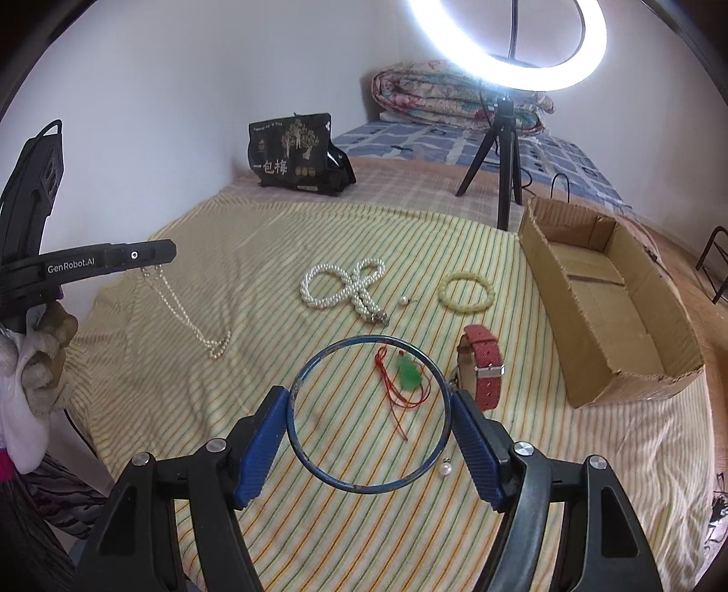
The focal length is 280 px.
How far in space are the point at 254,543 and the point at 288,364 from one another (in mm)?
156

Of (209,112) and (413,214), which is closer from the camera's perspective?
(413,214)

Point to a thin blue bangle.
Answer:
(364, 490)

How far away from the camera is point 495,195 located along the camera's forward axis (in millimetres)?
435

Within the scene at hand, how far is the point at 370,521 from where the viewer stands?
151 millimetres

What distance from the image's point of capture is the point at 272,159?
47.0 cm

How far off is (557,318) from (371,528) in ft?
0.760

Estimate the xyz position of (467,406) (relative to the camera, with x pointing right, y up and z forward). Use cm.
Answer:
(3.7, -3.3, 9.5)

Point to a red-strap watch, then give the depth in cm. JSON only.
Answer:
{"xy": [485, 369], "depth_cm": 16.3}

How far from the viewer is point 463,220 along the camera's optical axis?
14.31 inches

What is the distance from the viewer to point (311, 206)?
16.78 inches

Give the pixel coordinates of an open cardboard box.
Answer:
[637, 328]

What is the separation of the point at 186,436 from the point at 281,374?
110 mm

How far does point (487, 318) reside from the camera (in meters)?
0.251

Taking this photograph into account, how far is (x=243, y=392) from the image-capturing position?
223 millimetres

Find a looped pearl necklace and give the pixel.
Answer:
(346,287)

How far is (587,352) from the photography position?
16.0 cm

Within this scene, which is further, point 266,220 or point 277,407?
point 266,220

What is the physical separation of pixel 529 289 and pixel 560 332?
76 mm

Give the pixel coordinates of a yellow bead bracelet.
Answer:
(467, 292)

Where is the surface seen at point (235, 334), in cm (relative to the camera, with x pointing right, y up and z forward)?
(-13.5, -1.7, 26.6)

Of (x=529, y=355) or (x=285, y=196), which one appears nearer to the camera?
(x=529, y=355)
